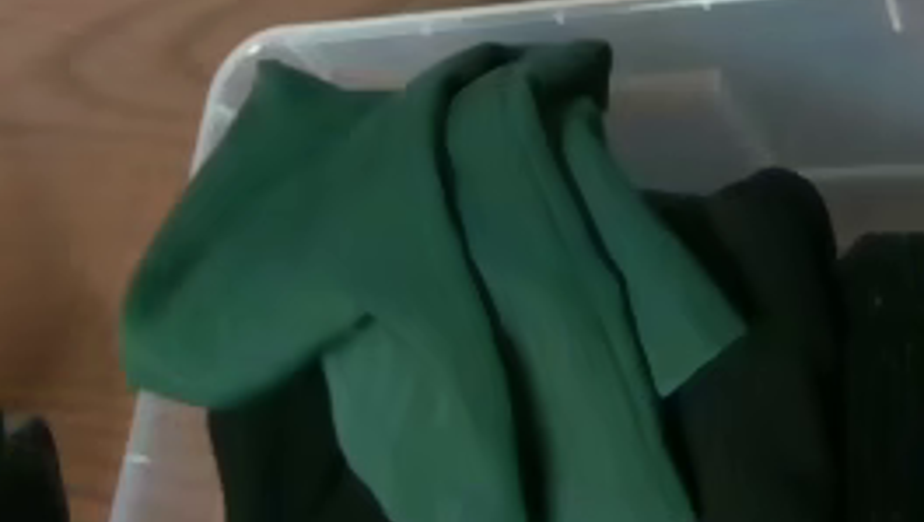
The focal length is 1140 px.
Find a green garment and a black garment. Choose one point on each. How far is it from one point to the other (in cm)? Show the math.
Green garment: pixel (414, 239), depth ≈ 32.2 cm
Black garment: pixel (904, 380), depth ≈ 31.3 cm
Difference in the image plane ≈ 14.2 cm
Depth difference = 32.2 − 31.3 = 0.9 cm
Straight-line distance = √(difference in the image plane² + depth difference²) = √(14.2² + 0.9²) = 14.2 cm
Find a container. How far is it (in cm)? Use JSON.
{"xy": [820, 71], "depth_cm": 40.9}
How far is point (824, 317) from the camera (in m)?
0.317
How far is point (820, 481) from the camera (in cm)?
30.2
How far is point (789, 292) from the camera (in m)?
0.314
